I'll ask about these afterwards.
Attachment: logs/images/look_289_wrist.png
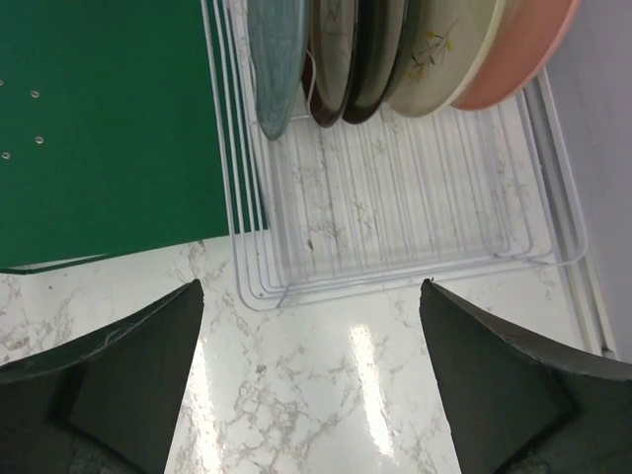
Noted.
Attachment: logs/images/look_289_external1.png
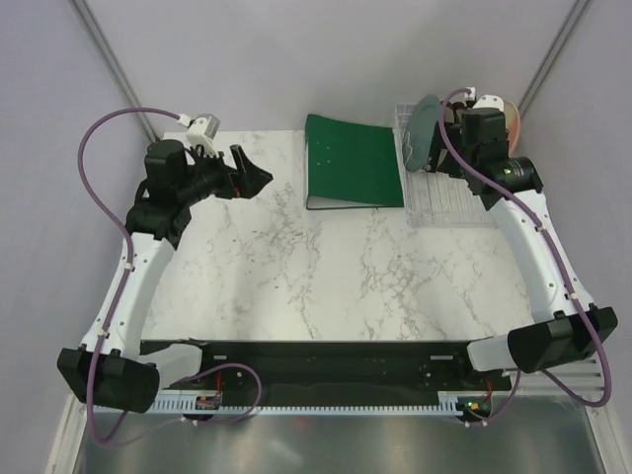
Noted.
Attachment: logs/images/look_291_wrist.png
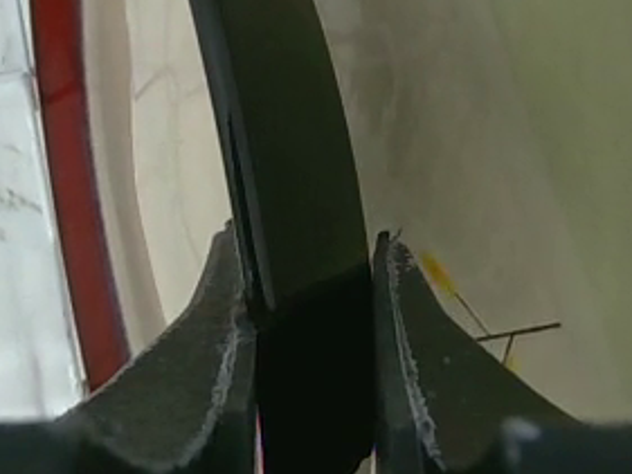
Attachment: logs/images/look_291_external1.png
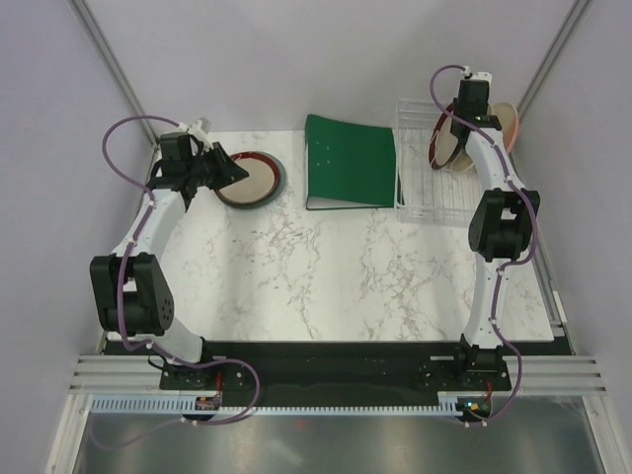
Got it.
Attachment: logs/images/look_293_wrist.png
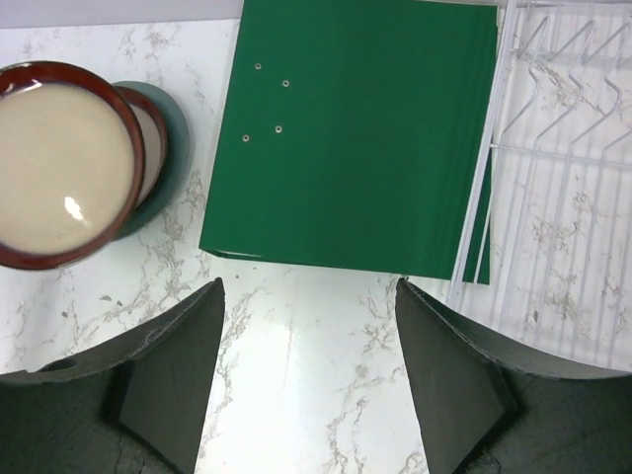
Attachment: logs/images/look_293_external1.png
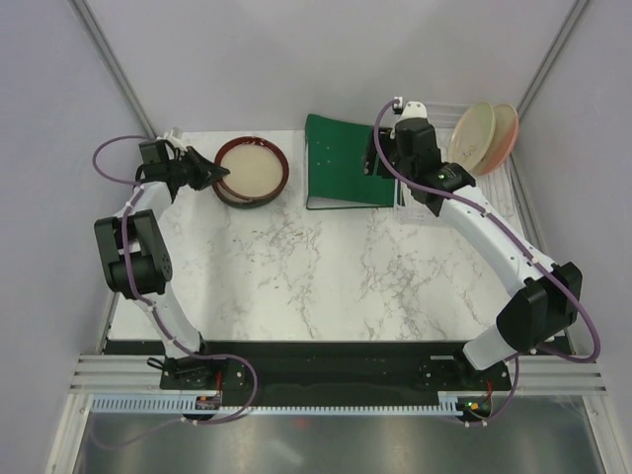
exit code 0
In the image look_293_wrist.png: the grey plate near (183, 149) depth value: 47.8 cm
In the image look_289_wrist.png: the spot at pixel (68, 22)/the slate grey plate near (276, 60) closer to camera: the slate grey plate near (276, 60)
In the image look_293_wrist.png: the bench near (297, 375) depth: 40.2 cm
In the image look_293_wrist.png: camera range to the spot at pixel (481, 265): 37.8 cm
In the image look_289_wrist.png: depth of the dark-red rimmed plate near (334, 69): 37.2 cm
